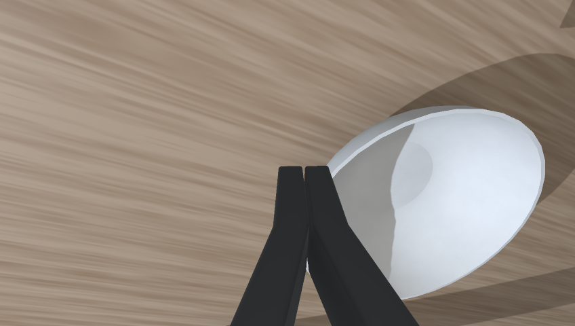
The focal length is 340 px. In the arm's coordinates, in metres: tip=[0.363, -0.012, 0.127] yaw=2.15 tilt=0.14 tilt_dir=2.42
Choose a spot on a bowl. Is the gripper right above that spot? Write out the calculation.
Bowl: pixel (438, 191)
Going straight down, the gripper lands at: (259, 63)
Offset right in the image ≈ 0.167 m
Offset up in the image ≈ -0.128 m
Image right, in the arm's axes = (cos(yaw), sin(yaw)) = (cos(2.15), sin(2.15)) = (-0.547, 0.837)
Image up, in the arm's axes = (-sin(yaw), cos(yaw)) = (-0.837, -0.547)
Move = offset right × image right + offset up × image up = 0.167 × (-0.547, 0.837) + (-0.128) × (-0.837, -0.547) = (0.016, 0.210) m
New position = tip + move = (0.363, -0.012) + (0.016, 0.210) = (0.379, 0.198) m
Length of the move = √(0.016² + 0.210²) = 0.211 m
Lined up (within 0.02 m)? 0.211 ≥ 0.02, so no
